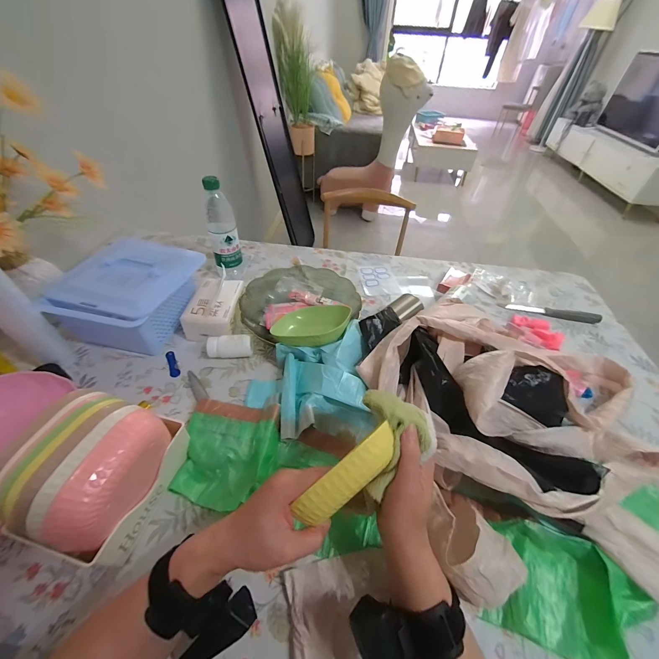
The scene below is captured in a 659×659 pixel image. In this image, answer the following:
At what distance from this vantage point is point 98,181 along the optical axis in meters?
0.497

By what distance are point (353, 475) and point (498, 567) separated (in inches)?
8.25

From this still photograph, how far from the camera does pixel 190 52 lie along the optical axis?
3.668ft

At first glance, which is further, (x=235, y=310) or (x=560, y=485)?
(x=235, y=310)

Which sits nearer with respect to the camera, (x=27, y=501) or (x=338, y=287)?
(x=27, y=501)

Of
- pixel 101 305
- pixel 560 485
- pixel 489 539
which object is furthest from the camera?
pixel 101 305

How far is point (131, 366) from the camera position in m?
0.536

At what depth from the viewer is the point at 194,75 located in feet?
3.870

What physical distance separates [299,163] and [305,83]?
525 mm

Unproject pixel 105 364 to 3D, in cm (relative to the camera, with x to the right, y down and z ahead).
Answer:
(-41.2, 6.5, 53.9)

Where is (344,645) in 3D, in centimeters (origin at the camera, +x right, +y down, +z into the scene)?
(1.6, 32.5, 30.2)

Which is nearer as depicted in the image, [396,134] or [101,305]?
[101,305]

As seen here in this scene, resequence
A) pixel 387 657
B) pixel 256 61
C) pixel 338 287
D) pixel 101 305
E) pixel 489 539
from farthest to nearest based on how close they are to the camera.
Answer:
pixel 256 61 → pixel 338 287 → pixel 101 305 → pixel 489 539 → pixel 387 657

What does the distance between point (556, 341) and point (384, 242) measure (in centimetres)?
227.1

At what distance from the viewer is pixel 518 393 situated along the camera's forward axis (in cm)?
42.2

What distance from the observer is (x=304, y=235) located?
217.1 cm

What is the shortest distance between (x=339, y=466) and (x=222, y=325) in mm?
381

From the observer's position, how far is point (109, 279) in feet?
1.718

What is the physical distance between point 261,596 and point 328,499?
176mm

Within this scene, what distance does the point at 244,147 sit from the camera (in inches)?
64.28

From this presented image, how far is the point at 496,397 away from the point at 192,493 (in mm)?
422

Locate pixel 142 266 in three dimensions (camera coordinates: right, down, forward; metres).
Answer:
(-0.351, -0.118, 0.549)

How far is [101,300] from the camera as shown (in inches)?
19.46
